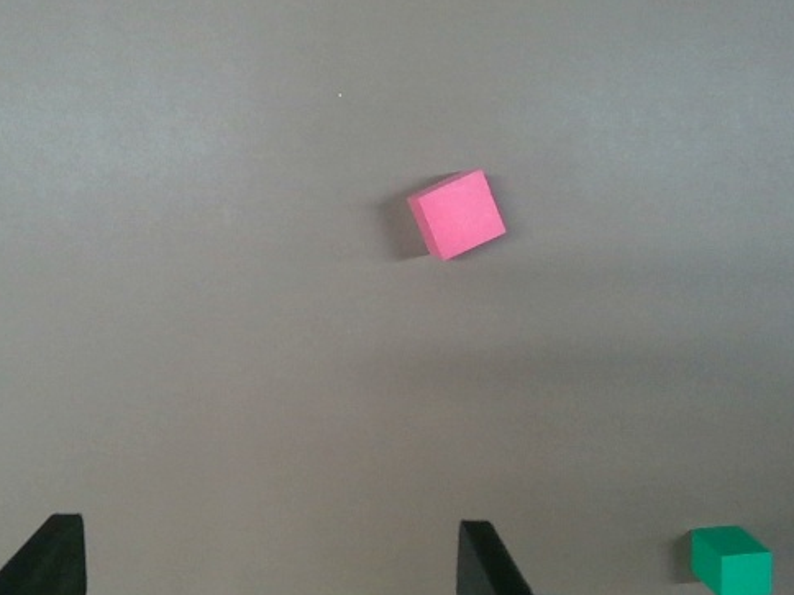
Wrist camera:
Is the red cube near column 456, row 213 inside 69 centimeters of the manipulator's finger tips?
yes
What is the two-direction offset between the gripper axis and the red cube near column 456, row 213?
right 13.4 centimeters, then up 11.5 centimeters
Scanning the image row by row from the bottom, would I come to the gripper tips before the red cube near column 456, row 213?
yes
